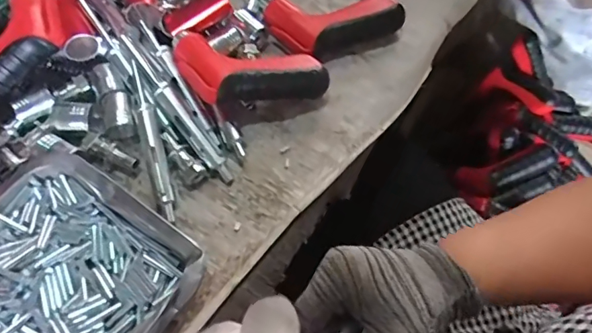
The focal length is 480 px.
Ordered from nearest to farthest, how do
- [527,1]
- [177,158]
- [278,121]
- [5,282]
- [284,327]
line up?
[284,327] → [5,282] → [177,158] → [278,121] → [527,1]

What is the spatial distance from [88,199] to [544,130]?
633 mm

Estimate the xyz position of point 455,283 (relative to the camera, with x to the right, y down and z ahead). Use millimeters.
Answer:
(100, 73, 303)

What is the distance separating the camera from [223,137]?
42.3 centimetres

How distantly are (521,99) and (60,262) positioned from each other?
65.8cm

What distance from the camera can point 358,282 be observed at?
0.296m

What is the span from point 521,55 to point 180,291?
0.623m

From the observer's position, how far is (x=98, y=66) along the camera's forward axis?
43.8 cm

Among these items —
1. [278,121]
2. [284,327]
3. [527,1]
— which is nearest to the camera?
[284,327]

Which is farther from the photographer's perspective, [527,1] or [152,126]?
[527,1]

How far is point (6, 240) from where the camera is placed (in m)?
0.362

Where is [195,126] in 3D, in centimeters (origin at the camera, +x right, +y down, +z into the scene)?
(-8.7, -3.5, 41.2)

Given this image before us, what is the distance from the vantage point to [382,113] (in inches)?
17.59

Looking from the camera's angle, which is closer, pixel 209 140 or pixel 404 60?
pixel 209 140

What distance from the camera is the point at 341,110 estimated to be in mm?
443

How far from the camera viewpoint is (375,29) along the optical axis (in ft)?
1.535

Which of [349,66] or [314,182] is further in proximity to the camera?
[349,66]

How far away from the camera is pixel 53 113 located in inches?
16.23

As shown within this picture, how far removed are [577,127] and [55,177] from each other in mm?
727

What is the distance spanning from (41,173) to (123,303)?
0.125 m

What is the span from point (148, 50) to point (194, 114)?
74 millimetres

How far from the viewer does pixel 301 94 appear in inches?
17.00

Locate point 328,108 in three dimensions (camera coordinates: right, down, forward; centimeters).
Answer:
(3.0, -5.5, 44.7)
